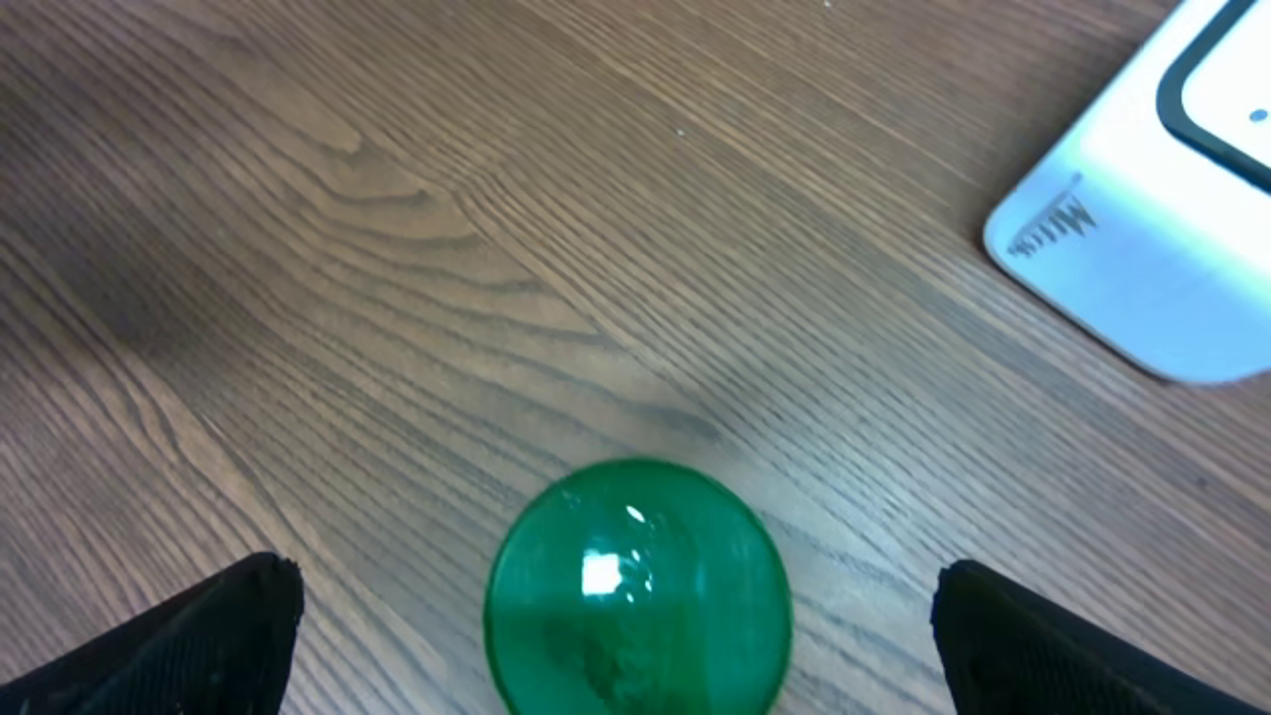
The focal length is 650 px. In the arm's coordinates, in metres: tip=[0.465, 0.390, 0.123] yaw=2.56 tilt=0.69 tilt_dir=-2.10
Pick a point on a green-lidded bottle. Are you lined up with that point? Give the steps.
Green-lidded bottle: pixel (638, 594)
Going straight down, the gripper lands at: (637, 572)
Gap right in the image ≈ 0.000 m
Gap up in the image ≈ -0.004 m
Image right, in the arm's axes = (cos(yaw), sin(yaw)) = (cos(2.56), sin(2.56)) = (-0.836, 0.549)
Image up, in the arm's axes = (-sin(yaw), cos(yaw)) = (-0.549, -0.836)
Move = gap right × image right + gap up × image up = 0.000 × (-0.836, 0.549) + (-0.004) × (-0.549, -0.836) = (0.002, 0.003) m
New position = tip + move = (0.465, 0.390) + (0.002, 0.003) = (0.467, 0.393) m
Distance to move = √(0.002² + 0.003²) = 0.004 m
Lined up (within 0.02 m)? 0.004 < 0.02, so yes
